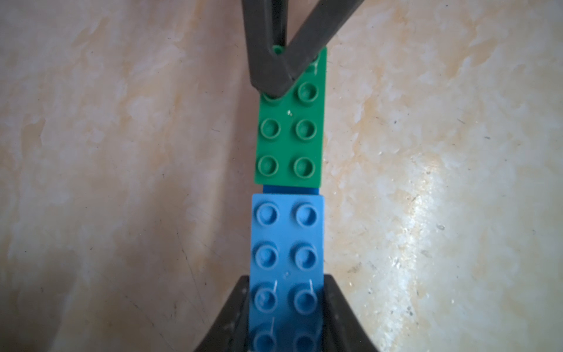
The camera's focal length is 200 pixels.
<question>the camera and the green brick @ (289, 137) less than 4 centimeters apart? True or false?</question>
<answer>False</answer>
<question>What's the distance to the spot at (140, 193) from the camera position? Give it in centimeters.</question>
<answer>~18.5 centimeters</answer>
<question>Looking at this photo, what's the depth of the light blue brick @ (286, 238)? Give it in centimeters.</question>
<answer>~7.9 centimeters</answer>
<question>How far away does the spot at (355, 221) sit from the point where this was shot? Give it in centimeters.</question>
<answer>~15.9 centimeters</answer>
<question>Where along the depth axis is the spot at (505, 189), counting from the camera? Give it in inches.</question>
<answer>~5.9 inches</answer>
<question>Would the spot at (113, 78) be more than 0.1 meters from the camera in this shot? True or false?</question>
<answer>True</answer>
